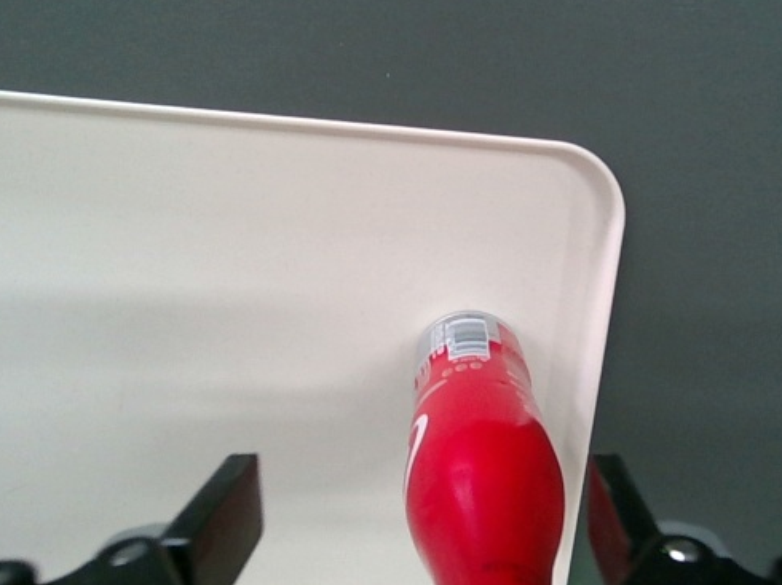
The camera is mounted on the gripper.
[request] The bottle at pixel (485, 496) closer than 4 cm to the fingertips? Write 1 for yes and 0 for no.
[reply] 1
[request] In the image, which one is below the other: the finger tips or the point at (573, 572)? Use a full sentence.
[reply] The point at (573, 572) appears below the finger tips in the image.
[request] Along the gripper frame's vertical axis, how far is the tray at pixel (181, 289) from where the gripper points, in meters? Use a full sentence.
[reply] The up/down offset of the tray at pixel (181, 289) from the tool axis, in gripper coordinates, is 0.022 m up.
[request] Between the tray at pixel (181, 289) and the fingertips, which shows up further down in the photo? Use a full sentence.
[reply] In the photo, the fingertips appear further down.
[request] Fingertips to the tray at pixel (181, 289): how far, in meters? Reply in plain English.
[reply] Straight-line range from the fingertips to the tray at pixel (181, 289): 0.181 m.
